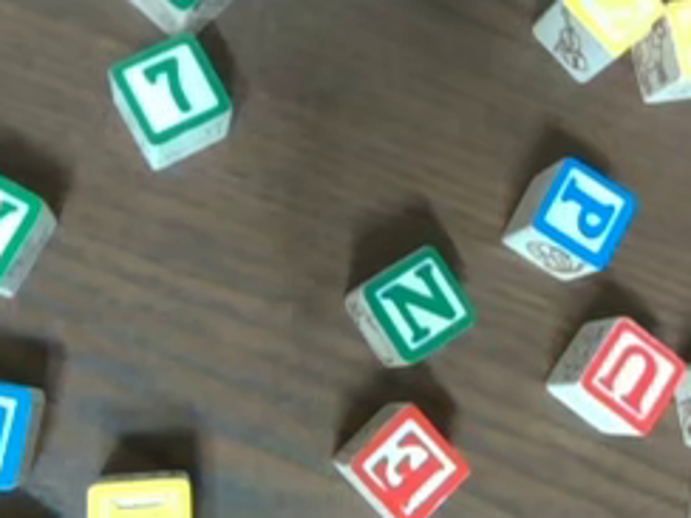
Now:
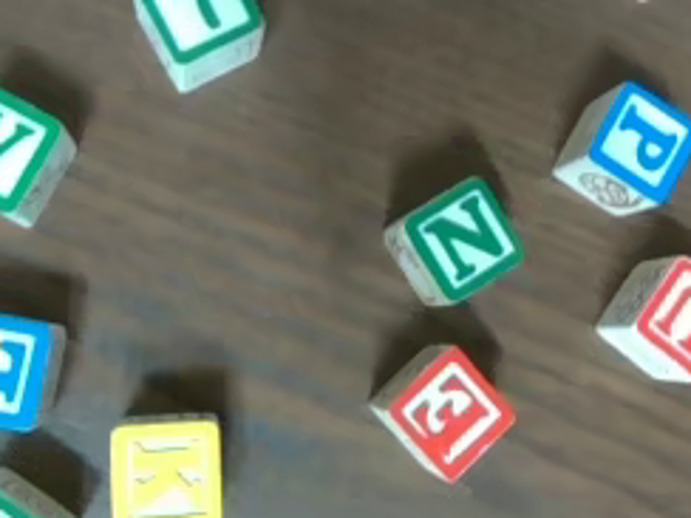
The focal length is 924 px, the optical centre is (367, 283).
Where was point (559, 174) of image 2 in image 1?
[508, 242]
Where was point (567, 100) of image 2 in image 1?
[515, 174]
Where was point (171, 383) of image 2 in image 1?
[144, 443]
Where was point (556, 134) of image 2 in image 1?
[505, 205]
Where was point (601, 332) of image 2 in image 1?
[551, 389]
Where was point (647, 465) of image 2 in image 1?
[596, 515]
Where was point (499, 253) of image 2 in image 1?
[452, 316]
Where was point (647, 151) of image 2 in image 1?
[587, 220]
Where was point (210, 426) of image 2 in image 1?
[182, 482]
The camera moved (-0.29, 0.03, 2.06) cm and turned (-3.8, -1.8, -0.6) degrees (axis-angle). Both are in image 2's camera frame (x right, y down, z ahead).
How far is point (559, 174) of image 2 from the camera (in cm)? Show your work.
Match in image 1: (508, 242)
Lens distortion: small
Without the rotation = (508, 242) rotated by (3.8, 1.8, 0.6) degrees = (539, 182)
Shift in x = 539 - 559 = -20 px
Pixels from centre = 539 - 367 = 172 px
Depth = (focal length * move right - pixels from centre * move ahead) / shift = (924 * (-0.29) - 172 * 2.06) / (-20) = (-267.96 - 354.32) / (-20) = -622.28 / (-20) = 31.1 cm
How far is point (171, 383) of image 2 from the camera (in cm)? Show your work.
Match in image 1: (144, 443)
Lens distortion: small
Without the rotation = (144, 443) rotated by (3.8, 1.8, 0.6) degrees = (175, 377)
Shift in y = 377 - 383 = -6 px, too small to triangulate
Depth ≈ 29.0 cm
